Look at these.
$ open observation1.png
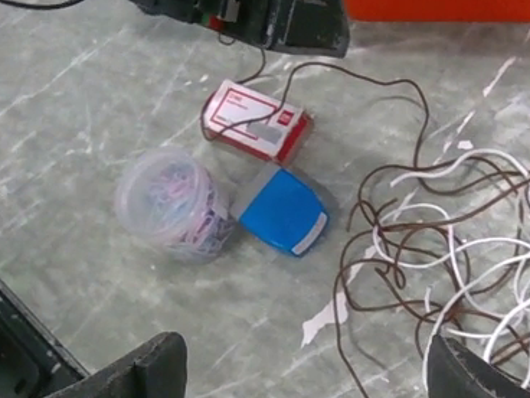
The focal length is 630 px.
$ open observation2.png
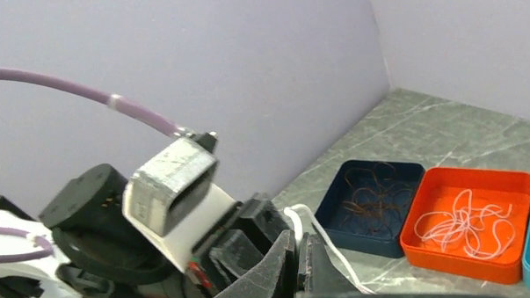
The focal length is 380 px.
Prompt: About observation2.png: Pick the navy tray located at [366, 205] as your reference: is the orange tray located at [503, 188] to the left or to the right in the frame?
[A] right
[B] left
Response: [A] right

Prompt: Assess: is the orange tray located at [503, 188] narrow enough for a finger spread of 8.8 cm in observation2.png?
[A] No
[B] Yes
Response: [A] No

